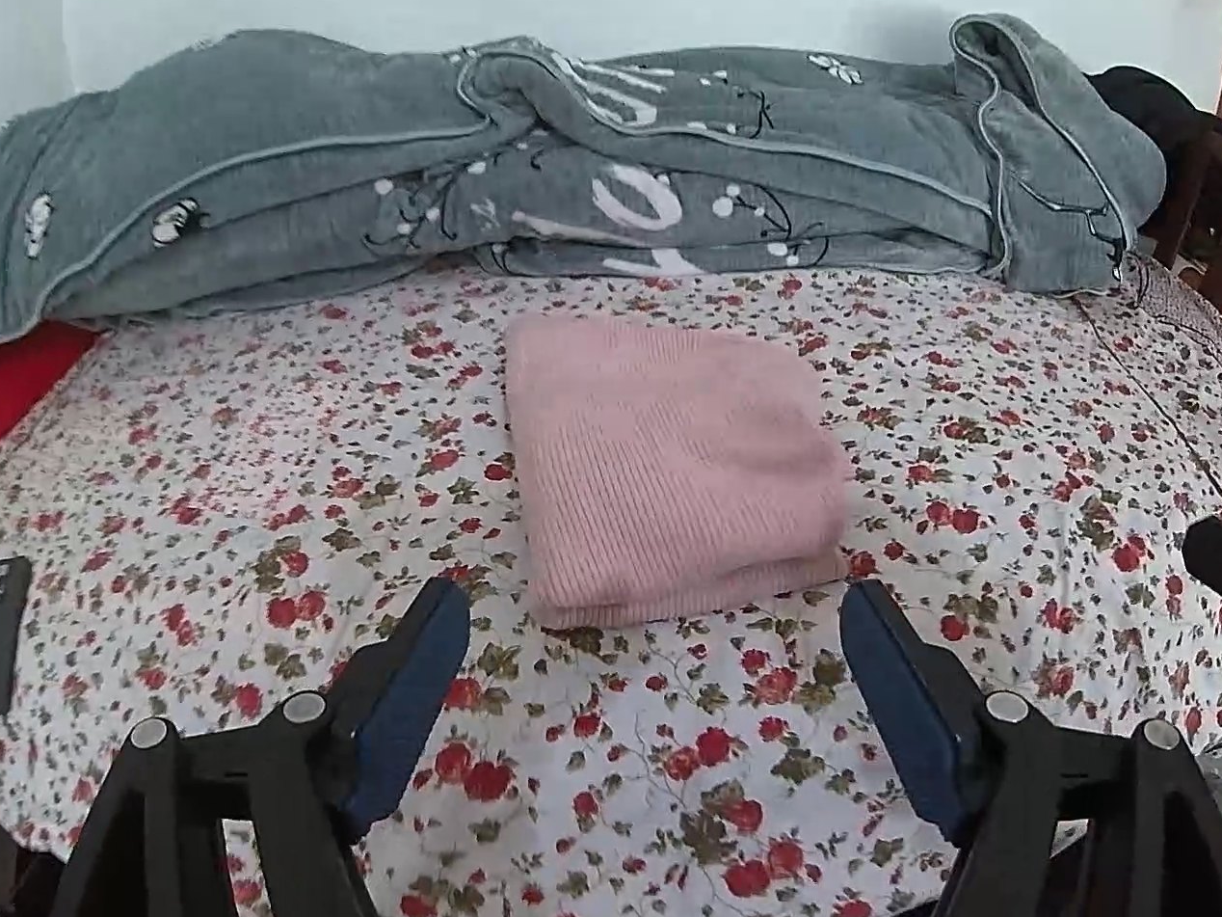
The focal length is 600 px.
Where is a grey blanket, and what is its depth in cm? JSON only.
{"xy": [259, 169], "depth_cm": 45.8}
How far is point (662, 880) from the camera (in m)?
0.23
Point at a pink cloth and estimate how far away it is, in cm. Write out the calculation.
Pixel: (682, 477)
Opposite edges: (517, 477), (833, 437)
Apparent size = √((833 - 517)² + (477 - 437)²) = 319 px
Actual size ≈ 18.1 cm
Distance = focal length · actual size / apparent size = 600 · 18.1 / 319 = 34.0 cm
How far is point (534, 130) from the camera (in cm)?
58.8
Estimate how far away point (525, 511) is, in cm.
32.6
